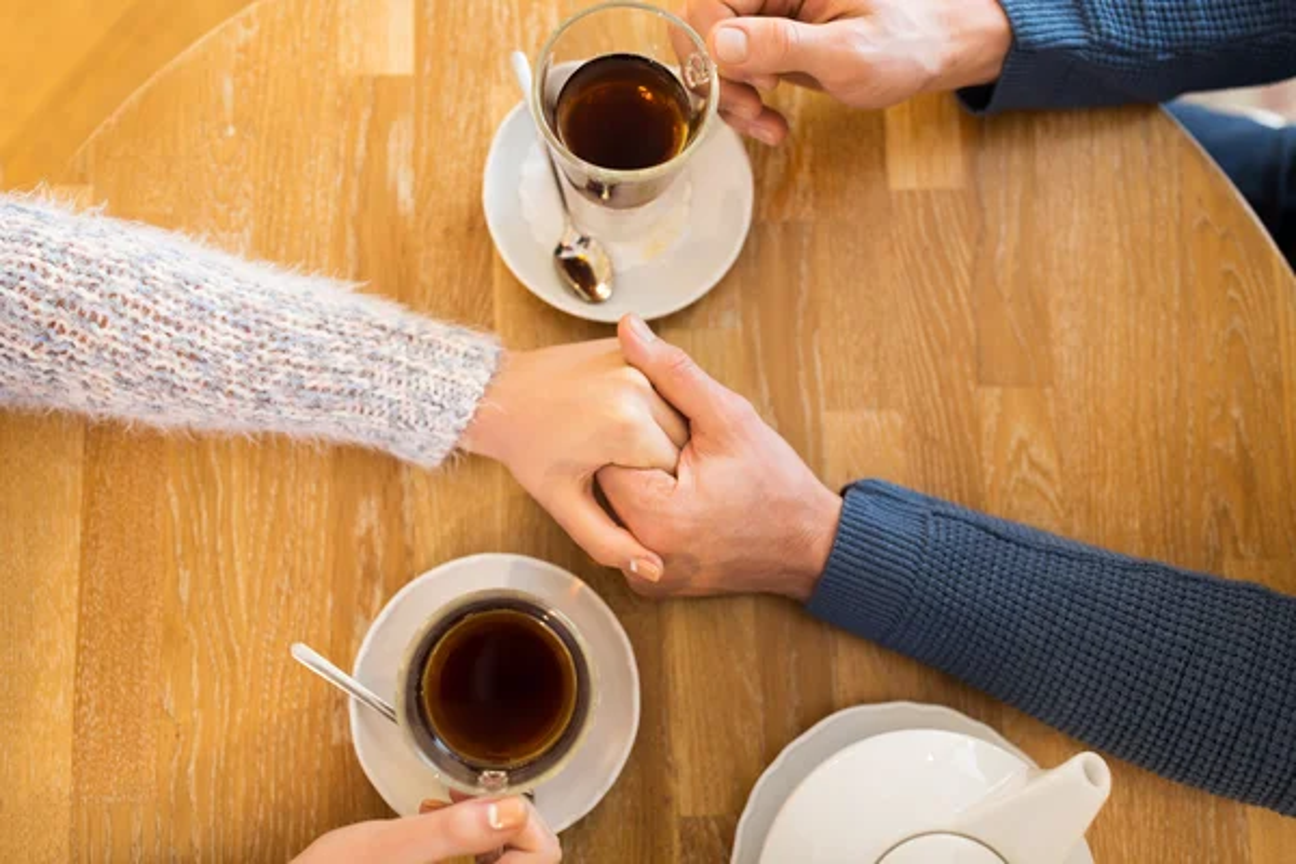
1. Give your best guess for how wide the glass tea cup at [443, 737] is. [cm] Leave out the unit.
9.0
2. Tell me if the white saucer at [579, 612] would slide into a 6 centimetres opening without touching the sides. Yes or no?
no
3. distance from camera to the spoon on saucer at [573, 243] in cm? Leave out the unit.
72.6
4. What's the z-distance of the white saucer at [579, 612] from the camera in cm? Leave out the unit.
69.8
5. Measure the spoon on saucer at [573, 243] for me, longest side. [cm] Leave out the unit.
13.5
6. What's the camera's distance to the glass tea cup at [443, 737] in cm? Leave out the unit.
65.4
